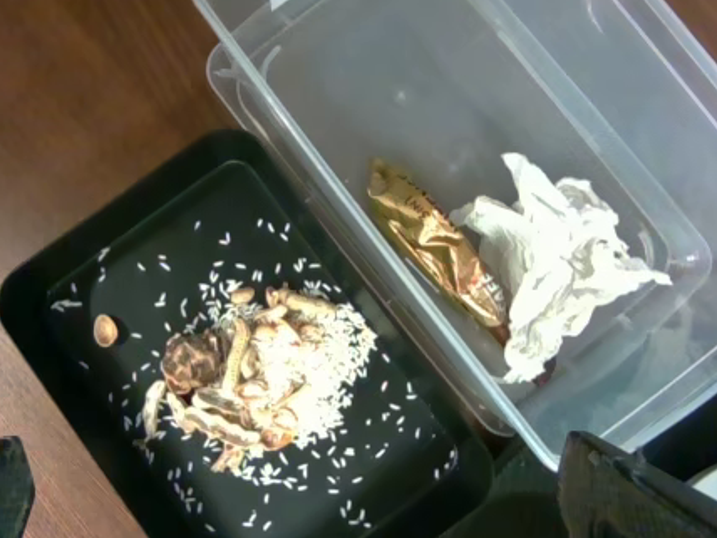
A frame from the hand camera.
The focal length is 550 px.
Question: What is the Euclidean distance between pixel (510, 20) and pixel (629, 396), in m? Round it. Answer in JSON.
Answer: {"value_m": 0.25}

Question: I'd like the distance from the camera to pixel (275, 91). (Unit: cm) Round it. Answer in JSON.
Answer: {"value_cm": 36}

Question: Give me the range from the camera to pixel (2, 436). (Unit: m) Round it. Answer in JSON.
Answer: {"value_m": 0.33}

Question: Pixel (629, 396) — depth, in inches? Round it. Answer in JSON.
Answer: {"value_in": 12}

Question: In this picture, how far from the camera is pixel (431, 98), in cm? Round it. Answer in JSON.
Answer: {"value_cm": 37}

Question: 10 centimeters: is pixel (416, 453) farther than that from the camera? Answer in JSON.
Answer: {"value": true}

